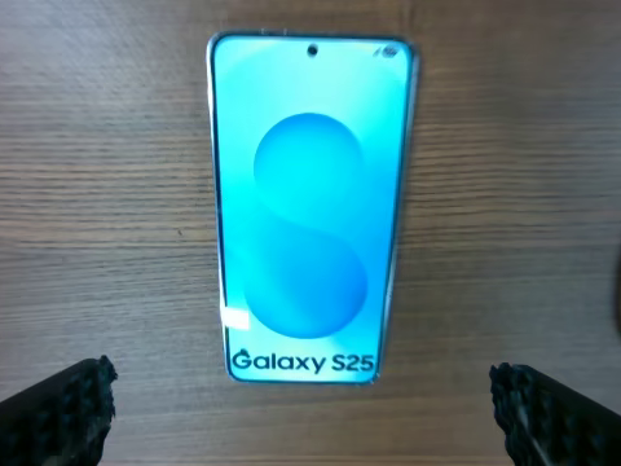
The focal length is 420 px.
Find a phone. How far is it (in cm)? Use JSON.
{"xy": [312, 92], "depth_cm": 14.3}
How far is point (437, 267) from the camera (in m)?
0.178
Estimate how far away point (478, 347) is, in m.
0.193
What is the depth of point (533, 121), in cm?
15.5
